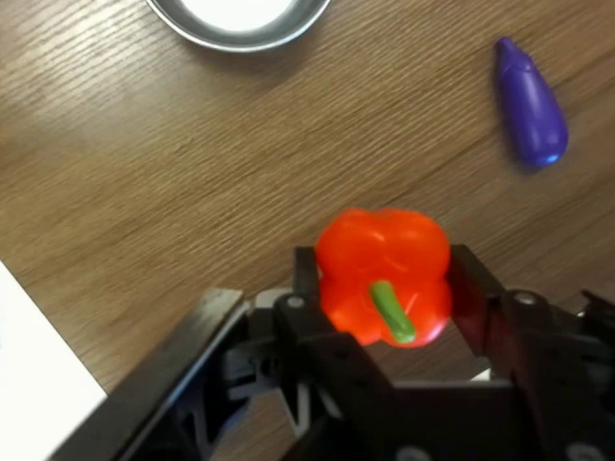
<question>If the arms must not cross, with one working from the image's left and the other from its right, which object goes to the right arm, the pepper seen at x=385, y=252 or the eggplant?</question>
<answer>the eggplant</answer>
<question>Which fits the blank to make this true, farther from or closer to: 'the pepper seen at x=385, y=252 is ___ the camera than the eggplant'?</question>
<answer>closer to</answer>
<question>Suppose the pepper seen at x=385, y=252 leans over sideways onto the eggplant. Which side of the pepper seen at x=385, y=252 should be propped, left or right, camera's view?</question>
<answer>right</answer>
<question>If the gripper always grabs whichever remaining object is closest to the camera, would it grab the pepper seen at x=385, y=252 later than the eggplant?</question>
<answer>no</answer>
